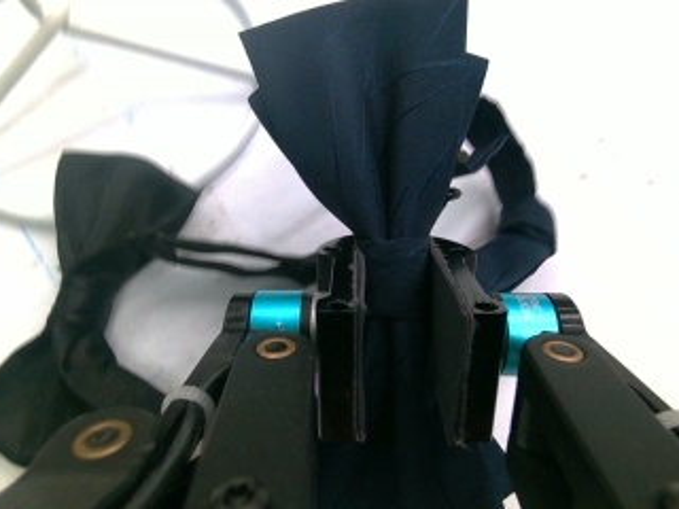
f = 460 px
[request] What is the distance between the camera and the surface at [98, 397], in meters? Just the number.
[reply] 0.131
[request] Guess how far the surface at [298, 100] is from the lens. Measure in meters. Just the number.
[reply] 0.087
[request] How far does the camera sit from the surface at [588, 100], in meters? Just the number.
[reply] 0.193
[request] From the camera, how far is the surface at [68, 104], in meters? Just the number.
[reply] 0.185
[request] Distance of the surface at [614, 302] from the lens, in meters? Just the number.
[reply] 0.164
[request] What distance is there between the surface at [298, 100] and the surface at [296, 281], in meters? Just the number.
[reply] 0.081
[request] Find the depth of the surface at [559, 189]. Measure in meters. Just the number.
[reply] 0.178
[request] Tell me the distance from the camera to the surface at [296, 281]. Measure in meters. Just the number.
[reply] 0.158
